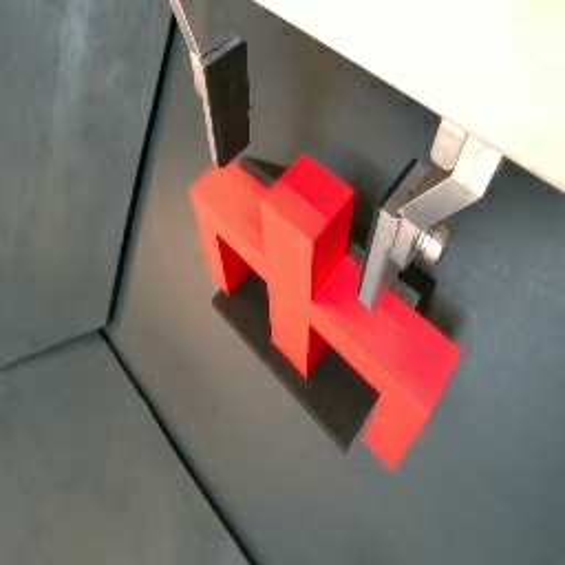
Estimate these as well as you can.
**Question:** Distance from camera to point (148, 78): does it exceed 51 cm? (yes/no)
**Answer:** No

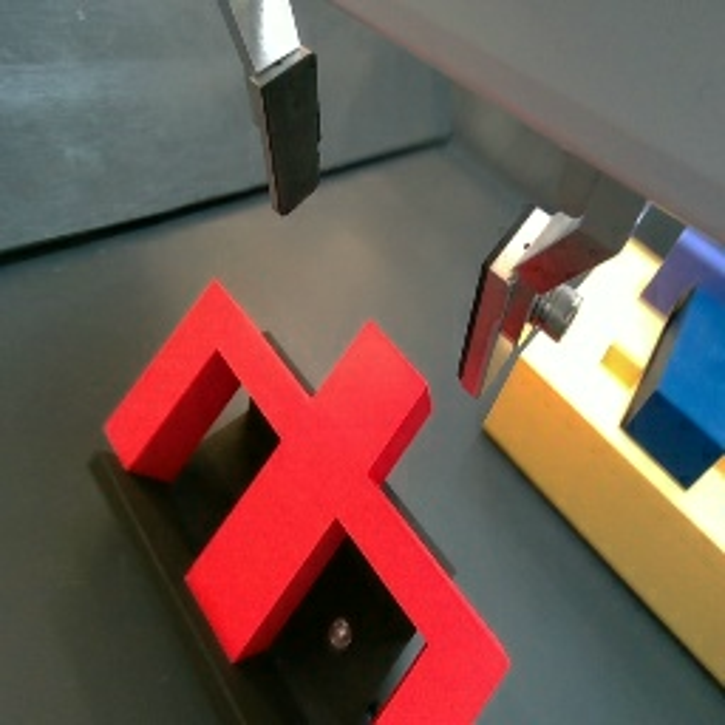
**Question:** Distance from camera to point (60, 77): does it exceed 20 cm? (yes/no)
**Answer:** Yes

